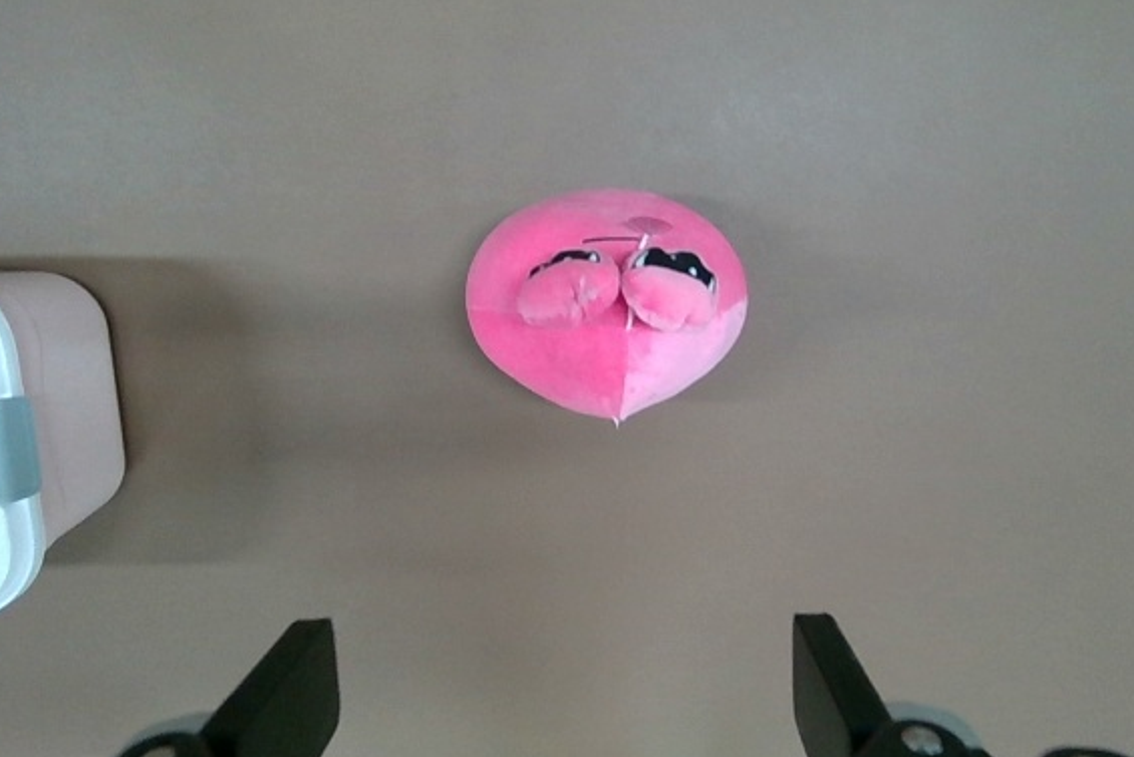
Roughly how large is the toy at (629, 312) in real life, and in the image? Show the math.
Real span ≈ 16.9 cm
Edge pixels: (499, 225), (711, 367)
Span in pixels = sqrt((711 - 499)^2 + (367 - 225)^2) = 255 px
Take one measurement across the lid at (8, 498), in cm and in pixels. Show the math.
Real span ≈ 18.2 cm
Edge pixels: (8, 328), (8, 603)
Span in pixels = 603 - 328 = 275 px
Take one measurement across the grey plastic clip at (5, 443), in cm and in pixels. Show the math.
Real span ≈ 6.5 cm
Edge pixels: (5, 400), (5, 505)
Span in pixels = 505 - 400 = 105 px
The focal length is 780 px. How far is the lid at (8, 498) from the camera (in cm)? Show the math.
Depth = focal length * real span / span in pixels = 780 * 18.2 / 275 = 51.6 cm
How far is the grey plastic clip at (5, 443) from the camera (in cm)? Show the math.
Depth = focal length * real span / span in pixels = 780 * 6.5 / 105 = 48.3 cm
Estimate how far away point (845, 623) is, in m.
0.65
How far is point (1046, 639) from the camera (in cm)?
65.2
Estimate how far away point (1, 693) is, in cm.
67.7
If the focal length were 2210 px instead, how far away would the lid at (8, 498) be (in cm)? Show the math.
Depth = focal length * real span / span in pixels = 2210 * 18.2 / 275 = 146.3 cm
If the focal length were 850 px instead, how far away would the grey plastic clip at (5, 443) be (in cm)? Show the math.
Depth = focal length * real span / span in pixels = 850 * 6.5 / 105 = 52.6 cm
